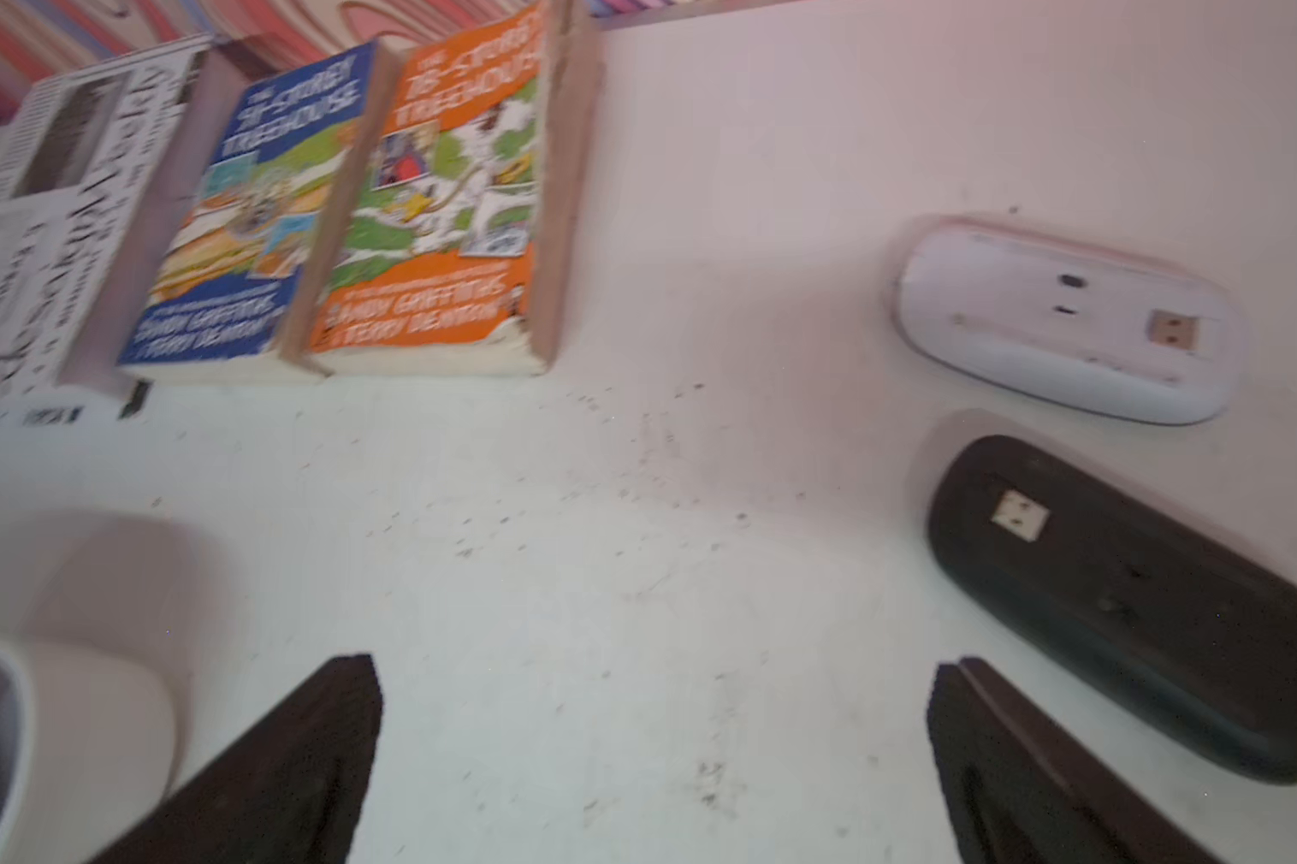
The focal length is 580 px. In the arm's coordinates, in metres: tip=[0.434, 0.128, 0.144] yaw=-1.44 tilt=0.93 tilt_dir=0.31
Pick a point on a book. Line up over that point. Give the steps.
Book: at (450, 264)
Going straight down, the gripper lands at: (748, 673)
Error right in the picture ≈ -0.134 m
Error up in the picture ≈ 0.167 m
Picture right, in the arm's axes = (cos(yaw), sin(yaw)) = (cos(-1.44), sin(-1.44)) = (0.130, -0.991)
Picture up, in the arm's axes = (-sin(yaw), cos(yaw)) = (0.991, 0.130)
Move = error right × picture right + error up × picture up = -0.134 × (0.130, -0.991) + 0.167 × (0.991, 0.130) = (0.148, 0.155) m
Goal = tip + move = (0.434, 0.128) + (0.148, 0.155) = (0.582, 0.283) m
Distance to move = √(0.148² + 0.155²) = 0.214 m
Lined up to begin with (within 0.02 m)? 0.214 ≥ 0.02, so no
